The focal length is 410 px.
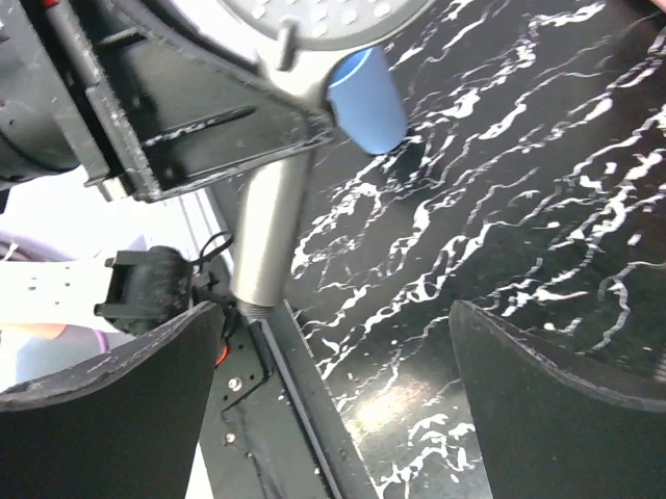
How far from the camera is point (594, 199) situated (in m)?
0.345

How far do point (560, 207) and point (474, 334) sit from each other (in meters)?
0.289

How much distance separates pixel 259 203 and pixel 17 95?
0.345 feet

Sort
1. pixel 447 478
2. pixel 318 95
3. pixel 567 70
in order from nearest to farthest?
pixel 318 95
pixel 447 478
pixel 567 70

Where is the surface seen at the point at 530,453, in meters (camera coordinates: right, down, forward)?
(0.041, 0.043, 0.086)

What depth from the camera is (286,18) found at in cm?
16.2

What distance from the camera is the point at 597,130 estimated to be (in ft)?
1.198

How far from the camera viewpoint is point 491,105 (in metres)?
0.430

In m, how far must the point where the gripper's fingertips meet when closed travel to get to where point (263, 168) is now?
0.079

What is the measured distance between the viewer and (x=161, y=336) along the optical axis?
0.346 ft

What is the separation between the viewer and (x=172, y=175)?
17.5cm

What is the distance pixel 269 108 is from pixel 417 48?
0.419 m

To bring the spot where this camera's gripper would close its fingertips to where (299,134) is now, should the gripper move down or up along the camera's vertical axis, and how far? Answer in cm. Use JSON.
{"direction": "up", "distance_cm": 7.1}

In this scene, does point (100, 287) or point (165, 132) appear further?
point (100, 287)

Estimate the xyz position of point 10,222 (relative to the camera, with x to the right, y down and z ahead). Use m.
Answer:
(-0.479, -0.046, 0.592)

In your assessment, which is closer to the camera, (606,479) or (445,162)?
(606,479)

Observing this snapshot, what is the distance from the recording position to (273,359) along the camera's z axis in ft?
1.445

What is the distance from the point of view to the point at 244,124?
17.3 cm

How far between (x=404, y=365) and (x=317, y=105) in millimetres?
263

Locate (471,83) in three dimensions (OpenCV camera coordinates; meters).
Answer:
(0.151, -0.191, 0.453)

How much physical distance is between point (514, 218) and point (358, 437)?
0.244m

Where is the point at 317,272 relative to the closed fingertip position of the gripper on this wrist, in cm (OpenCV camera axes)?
(-2.0, 0.2, 30.8)

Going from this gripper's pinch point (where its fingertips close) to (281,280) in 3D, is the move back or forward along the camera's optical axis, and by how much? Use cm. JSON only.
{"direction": "forward", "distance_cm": 6.8}

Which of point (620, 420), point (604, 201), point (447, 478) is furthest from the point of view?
point (604, 201)

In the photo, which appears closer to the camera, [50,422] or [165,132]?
[50,422]

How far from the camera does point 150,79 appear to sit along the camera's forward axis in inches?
6.41

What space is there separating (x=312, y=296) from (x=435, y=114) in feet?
0.812
